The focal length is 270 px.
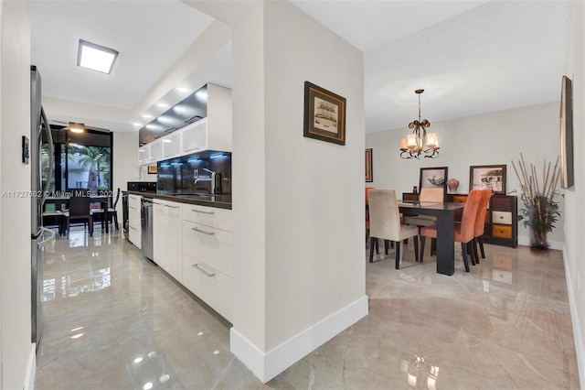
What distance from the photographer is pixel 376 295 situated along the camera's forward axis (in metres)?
2.50

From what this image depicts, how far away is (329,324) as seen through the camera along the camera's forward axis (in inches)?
70.7

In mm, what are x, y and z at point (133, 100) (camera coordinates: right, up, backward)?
(-2729, 1628, -4562)

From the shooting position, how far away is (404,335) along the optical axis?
1827 millimetres

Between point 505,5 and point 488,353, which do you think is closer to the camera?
point 488,353

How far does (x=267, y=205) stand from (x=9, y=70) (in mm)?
1106

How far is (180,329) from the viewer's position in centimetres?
190

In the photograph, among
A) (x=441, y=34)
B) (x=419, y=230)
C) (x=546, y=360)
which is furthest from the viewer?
(x=419, y=230)

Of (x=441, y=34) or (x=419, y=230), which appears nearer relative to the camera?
(x=441, y=34)

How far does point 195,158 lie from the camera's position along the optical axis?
3.81 meters

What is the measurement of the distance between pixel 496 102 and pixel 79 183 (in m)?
8.80

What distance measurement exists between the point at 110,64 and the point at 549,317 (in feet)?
16.5

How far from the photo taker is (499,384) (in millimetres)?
1381

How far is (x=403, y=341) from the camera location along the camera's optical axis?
175 centimetres

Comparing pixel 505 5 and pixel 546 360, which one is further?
pixel 505 5

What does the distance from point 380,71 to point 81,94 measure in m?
4.66

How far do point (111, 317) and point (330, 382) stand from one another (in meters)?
1.75

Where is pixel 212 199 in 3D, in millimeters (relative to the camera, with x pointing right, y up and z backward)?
(-706, -36, -2342)

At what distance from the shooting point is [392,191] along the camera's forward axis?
3154 mm

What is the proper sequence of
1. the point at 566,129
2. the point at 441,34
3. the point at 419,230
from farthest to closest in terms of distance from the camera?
the point at 419,230 > the point at 441,34 > the point at 566,129

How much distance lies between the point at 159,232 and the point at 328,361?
2.26 meters

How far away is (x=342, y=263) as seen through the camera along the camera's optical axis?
6.34ft

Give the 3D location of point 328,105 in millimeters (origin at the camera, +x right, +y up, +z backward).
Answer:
(245, 605, -1800)
